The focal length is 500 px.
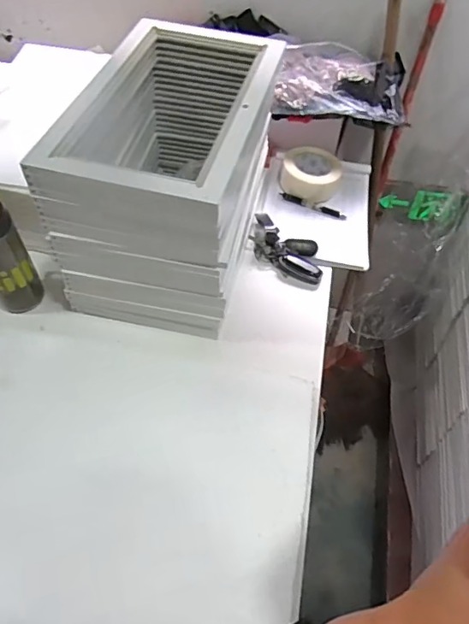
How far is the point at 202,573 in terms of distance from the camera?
64.2 cm

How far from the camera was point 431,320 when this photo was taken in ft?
5.042

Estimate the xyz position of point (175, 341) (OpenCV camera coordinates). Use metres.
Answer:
(-0.099, 0.050, 0.837)

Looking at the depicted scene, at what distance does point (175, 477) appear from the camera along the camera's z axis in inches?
28.54

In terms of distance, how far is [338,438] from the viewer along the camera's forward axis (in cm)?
164.9

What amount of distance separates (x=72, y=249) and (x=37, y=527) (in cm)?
38.7

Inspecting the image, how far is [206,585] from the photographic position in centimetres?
63.0

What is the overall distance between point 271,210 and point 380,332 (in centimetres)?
65.0

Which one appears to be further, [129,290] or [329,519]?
[329,519]

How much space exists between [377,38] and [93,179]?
0.864 m

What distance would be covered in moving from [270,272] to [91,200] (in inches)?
15.74

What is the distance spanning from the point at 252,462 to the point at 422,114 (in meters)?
1.044

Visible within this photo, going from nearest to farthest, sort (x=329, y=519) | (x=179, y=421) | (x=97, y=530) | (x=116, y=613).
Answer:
(x=116, y=613), (x=97, y=530), (x=179, y=421), (x=329, y=519)

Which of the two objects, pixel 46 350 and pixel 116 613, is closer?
pixel 116 613

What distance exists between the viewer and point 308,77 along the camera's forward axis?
105.8 cm

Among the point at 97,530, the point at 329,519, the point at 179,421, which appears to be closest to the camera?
the point at 97,530

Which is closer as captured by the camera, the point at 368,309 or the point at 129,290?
the point at 129,290

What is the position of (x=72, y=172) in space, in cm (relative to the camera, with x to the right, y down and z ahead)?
(-20.2, -17.5, 62.0)

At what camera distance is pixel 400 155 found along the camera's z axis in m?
1.406

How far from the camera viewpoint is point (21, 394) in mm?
767

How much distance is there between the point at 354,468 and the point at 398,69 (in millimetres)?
1167

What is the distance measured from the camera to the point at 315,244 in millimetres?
970

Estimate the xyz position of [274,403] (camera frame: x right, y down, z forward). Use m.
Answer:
(0.061, 0.140, 0.761)
